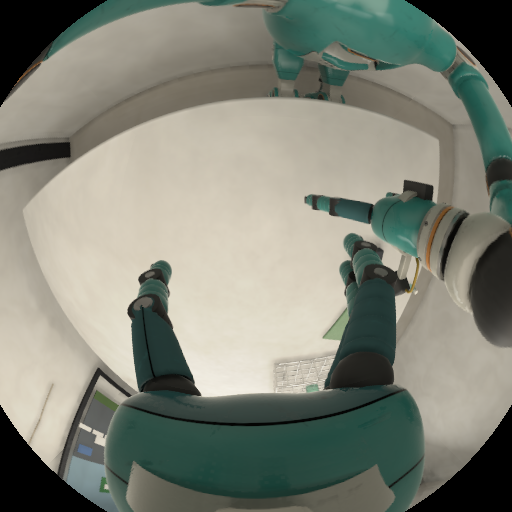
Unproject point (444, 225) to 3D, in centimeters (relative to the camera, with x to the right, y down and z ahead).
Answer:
(12.9, -2.1, 7.1)

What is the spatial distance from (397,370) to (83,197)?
395.1 centimetres

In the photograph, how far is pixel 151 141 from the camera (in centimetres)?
34.6

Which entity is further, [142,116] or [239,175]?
[142,116]

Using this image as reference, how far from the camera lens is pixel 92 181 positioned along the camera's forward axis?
0.37 metres

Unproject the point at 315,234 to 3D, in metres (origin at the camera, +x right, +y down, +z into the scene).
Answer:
(0.165, -0.059, 0.472)

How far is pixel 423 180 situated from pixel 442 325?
2.19m

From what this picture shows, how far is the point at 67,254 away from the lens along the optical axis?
483 millimetres

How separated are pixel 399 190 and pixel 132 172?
79.7 centimetres

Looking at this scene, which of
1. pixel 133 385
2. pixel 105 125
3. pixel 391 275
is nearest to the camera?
pixel 391 275

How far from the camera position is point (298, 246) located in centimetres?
48.8

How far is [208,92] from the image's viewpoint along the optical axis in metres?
0.78

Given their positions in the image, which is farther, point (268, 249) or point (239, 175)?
point (268, 249)

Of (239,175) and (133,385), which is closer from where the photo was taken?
(239,175)

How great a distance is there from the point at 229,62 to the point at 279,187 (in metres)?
1.09

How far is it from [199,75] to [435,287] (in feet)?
10.35

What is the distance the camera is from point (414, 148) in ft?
1.10

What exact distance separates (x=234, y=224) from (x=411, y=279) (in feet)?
2.48

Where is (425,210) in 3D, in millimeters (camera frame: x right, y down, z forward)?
(136, -37, 94)

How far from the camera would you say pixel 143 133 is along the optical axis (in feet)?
1.09

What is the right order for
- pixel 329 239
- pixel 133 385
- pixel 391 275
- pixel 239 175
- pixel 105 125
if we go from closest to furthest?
pixel 391 275
pixel 239 175
pixel 329 239
pixel 105 125
pixel 133 385

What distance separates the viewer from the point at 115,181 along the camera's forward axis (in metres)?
0.38

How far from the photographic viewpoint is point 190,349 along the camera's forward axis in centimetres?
70.9
